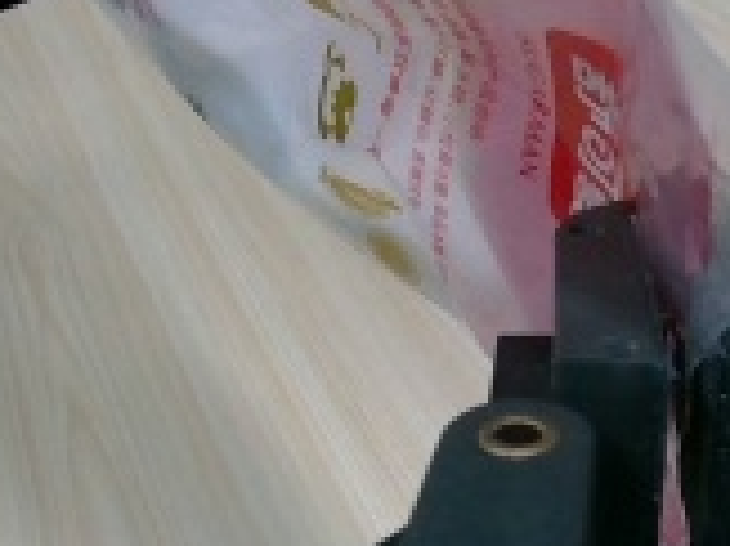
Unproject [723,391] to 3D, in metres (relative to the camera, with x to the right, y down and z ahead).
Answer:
(0.029, 0.010, 0.077)

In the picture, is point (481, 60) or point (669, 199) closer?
point (669, 199)

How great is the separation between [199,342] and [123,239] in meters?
0.075

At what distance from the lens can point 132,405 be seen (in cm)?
36.5

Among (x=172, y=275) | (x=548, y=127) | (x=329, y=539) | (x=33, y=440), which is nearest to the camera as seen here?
(x=548, y=127)

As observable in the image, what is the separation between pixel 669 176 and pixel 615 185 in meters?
0.017

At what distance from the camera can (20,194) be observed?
466 millimetres

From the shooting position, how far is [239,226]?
0.414m

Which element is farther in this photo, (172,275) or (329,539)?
(172,275)

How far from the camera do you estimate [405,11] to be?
134 mm

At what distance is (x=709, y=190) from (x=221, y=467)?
26.9 cm

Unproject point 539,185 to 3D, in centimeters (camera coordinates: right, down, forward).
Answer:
(2.3, -1.2, 12.7)

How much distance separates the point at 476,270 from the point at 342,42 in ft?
0.133

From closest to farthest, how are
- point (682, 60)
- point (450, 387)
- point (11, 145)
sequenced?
point (682, 60) < point (450, 387) < point (11, 145)

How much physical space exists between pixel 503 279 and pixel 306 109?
47 mm

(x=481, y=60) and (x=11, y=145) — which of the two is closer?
(x=481, y=60)

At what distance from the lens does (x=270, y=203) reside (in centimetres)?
41.6

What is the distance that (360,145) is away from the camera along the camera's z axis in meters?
0.158

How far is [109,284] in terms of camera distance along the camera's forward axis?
0.410 m

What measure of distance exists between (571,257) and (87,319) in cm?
33.0

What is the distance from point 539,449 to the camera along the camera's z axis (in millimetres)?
70

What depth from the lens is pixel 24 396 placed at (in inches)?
15.03

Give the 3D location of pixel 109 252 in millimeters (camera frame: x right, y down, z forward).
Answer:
(-100, -9, 423)
